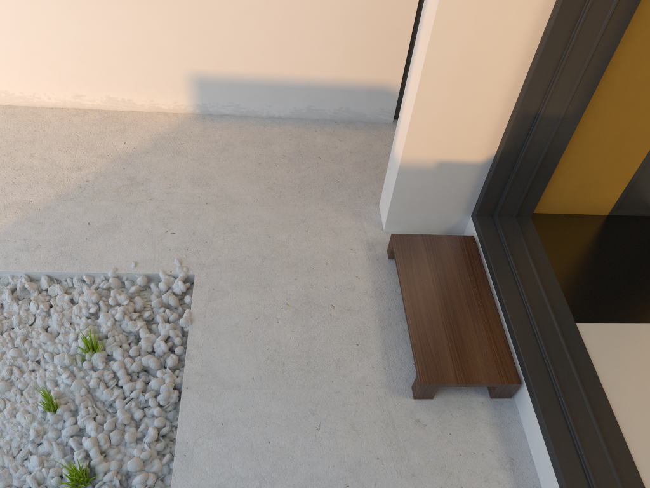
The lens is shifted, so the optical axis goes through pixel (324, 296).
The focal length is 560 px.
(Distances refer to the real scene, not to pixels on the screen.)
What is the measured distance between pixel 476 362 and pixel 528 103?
912 mm

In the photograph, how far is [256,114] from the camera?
9.43 feet

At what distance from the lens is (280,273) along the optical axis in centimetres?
223

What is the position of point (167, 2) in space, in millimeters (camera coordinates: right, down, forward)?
(-683, -1272, 2425)

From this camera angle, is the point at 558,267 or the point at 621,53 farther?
the point at 558,267

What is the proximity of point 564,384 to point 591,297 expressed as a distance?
454mm

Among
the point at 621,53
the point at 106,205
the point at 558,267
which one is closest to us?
the point at 621,53

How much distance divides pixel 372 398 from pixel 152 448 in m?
0.73

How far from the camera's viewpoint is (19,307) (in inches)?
80.2

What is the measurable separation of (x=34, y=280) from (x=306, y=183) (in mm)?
1210

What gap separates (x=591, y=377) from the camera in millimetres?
1877

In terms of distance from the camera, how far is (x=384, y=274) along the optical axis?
227cm

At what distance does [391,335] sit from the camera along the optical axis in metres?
2.08

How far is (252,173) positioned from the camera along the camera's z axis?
8.52 ft

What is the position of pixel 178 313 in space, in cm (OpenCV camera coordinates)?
(-55, 6, 211)

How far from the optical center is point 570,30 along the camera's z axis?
1746 mm

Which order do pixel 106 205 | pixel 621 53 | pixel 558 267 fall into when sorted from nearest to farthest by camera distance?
pixel 621 53 → pixel 558 267 → pixel 106 205

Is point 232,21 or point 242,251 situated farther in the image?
point 232,21

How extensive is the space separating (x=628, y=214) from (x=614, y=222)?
95mm

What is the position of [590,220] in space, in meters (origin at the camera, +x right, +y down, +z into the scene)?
(1.14, -0.33, 2.40)

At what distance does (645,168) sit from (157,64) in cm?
220

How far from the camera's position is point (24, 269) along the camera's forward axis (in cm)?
212

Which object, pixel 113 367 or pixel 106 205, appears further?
pixel 106 205
